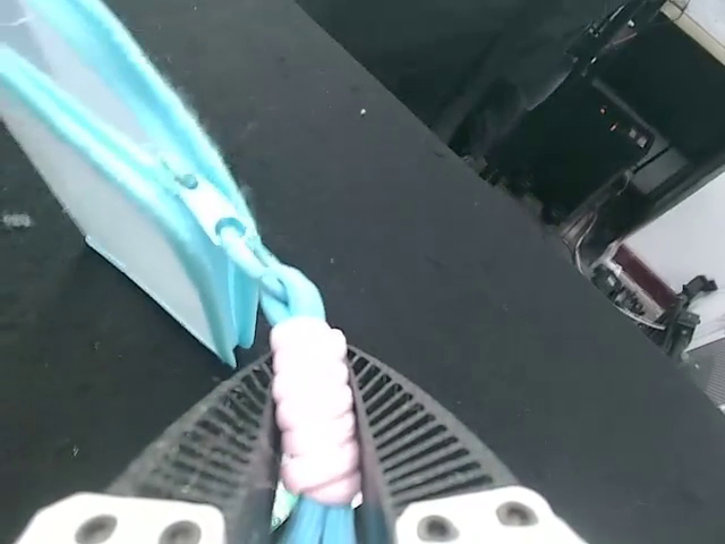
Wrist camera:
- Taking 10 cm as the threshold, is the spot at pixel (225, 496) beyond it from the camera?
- nope
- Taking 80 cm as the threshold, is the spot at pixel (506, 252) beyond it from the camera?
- nope
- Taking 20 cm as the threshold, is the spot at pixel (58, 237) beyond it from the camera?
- yep
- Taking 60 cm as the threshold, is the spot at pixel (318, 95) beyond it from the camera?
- nope
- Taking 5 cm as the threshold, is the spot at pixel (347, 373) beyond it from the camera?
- yep
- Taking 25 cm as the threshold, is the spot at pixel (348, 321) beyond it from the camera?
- yep
